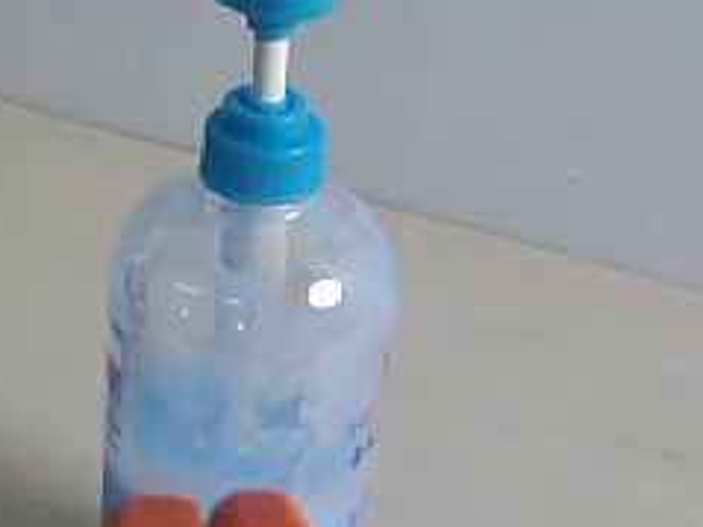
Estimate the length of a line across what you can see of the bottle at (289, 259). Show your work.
Physical size: about 8.3 cm
Edge pixels: (116, 252), (398, 265)
Size in pixels = sqrt((398 - 116)^2 + (265 - 252)^2) = 282 px
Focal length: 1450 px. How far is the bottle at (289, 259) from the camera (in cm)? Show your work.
Distance from the camera = focal length * physical size / size in pixels = 1450 * 8.3 / 282 = 42.7 cm
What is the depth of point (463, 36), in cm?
73.1
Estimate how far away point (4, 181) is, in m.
0.80
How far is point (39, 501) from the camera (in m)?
0.58
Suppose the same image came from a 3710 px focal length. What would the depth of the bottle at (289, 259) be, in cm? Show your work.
Distance from the camera = focal length * physical size / size in pixels = 3710 * 8.3 / 282 = 109.2 cm
